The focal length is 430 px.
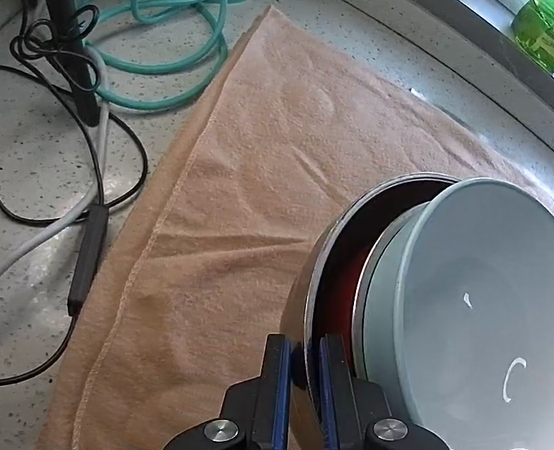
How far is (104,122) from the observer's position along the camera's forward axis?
0.28 meters

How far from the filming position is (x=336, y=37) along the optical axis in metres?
0.44

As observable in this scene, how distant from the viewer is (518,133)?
51.5 cm

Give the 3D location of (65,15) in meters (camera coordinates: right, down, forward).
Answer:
(-0.132, -0.128, 0.217)

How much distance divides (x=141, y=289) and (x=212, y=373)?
58 mm

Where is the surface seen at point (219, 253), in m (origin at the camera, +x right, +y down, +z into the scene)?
(-0.033, 0.017, 0.245)

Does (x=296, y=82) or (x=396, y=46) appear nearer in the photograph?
(x=296, y=82)

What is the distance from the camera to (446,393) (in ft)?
0.43

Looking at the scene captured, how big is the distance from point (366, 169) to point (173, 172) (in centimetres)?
14.5

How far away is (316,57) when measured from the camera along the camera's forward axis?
35.5 centimetres

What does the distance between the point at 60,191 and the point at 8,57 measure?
14.1 centimetres

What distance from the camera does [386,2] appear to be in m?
0.46

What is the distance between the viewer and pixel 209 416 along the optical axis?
0.21 m

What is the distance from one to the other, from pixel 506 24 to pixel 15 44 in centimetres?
56.3

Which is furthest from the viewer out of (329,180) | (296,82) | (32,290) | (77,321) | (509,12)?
(509,12)

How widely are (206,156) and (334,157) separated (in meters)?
0.10

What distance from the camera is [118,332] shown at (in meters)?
0.20

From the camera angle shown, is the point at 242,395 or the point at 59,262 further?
the point at 59,262

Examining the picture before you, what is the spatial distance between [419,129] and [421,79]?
0.14 meters

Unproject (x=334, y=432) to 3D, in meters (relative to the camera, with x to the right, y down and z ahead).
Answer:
(0.011, 0.042, 0.078)

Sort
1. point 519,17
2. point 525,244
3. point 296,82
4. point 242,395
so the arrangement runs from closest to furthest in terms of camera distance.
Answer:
point 242,395 < point 525,244 < point 296,82 < point 519,17

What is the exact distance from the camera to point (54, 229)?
0.22m

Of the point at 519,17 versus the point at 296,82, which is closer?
the point at 296,82
